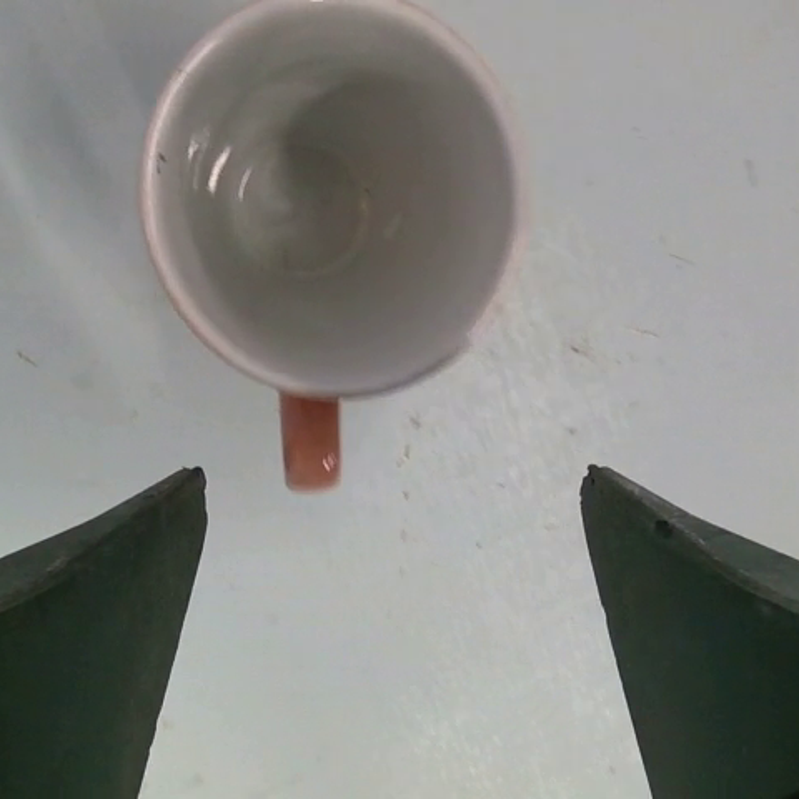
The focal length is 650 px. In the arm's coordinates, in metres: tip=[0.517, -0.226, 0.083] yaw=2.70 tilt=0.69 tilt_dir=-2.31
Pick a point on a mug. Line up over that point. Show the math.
Mug: pixel (332, 190)
Going straight down, the gripper lands at: (348, 414)
Gap right in the image ≈ -0.005 m
Gap up in the image ≈ 0.069 m
Image right, in the arm's axes = (cos(yaw), sin(yaw)) = (cos(2.70), sin(2.70)) = (-0.904, 0.427)
Image up, in the arm's axes = (-sin(yaw), cos(yaw)) = (-0.427, -0.904)
Move = gap right * image right + gap up * image up = -0.005 * (-0.904, 0.427) + 0.069 * (-0.427, -0.904) = (-0.025, -0.065) m
Target = tip + move = (0.517, -0.226) + (-0.025, -0.065) = (0.492, -0.291) m
Distance to move = sqrt((-0.025)^2 + (-0.065)^2) = 0.070 m
Lined up already (within 0.02 m)? 0.070 >= 0.02, so no
